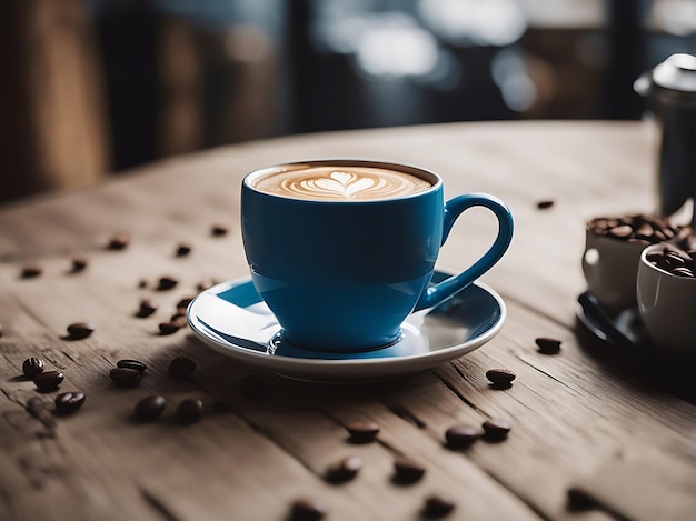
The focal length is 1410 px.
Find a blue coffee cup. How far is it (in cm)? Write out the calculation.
Position in the image: (355, 257)
Edges: (250, 266), (510, 239)
Size in the image = √((510 - 250)² + (266 - 239)²) = 261 px
Real size ≈ 11.8 cm
Depth = focal length × real size / size in the image = 1410 × 11.8 / 261 = 63.7 cm
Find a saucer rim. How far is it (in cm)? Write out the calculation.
Position in the image: (345, 363)
Edges: (194, 332), (496, 334)
Size in the image = √((496 - 194)² + (334 - 332)²) = 302 px
Real size ≈ 13.1 cm
Depth = focal length × real size / size in the image = 1410 × 13.1 / 302 = 61.2 cm
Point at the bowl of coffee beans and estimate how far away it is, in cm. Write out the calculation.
Position in the image: (668, 293)
Edges: (667, 243), (670, 350)
Size in the image = √((670 - 667)² + (350 - 243)²) = 107 px
Real size ≈ 4.9 cm
Depth = focal length × real size / size in the image = 1410 × 4.9 / 107 = 64.6 cm
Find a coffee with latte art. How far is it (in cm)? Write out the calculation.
Position in the image: (340, 182)
Edges: (254, 184), (431, 184)
Size in the image = 431 - 254 = 177 px
Real size ≈ 8.4 cm
Depth = focal length × real size / size in the image = 1410 × 8.4 / 177 = 66.9 cm
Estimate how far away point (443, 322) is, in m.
0.694
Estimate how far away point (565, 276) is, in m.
0.789
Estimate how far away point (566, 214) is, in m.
0.904
